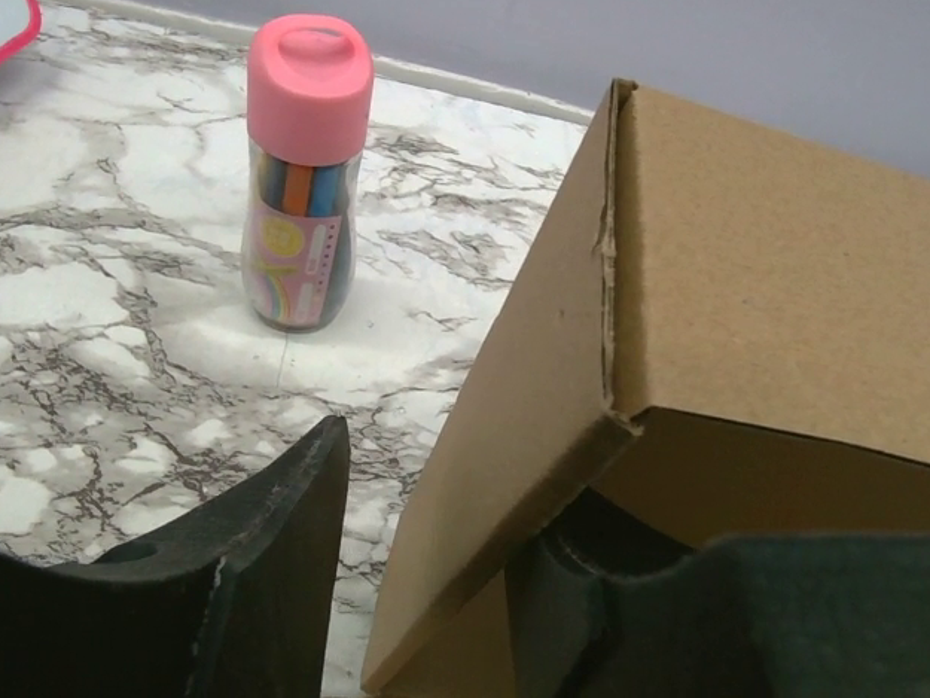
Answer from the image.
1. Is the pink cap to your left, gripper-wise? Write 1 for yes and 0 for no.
1
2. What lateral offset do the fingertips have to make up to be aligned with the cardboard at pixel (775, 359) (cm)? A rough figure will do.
5 centimetres right.
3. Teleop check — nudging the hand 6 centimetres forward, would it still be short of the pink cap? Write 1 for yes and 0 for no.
1
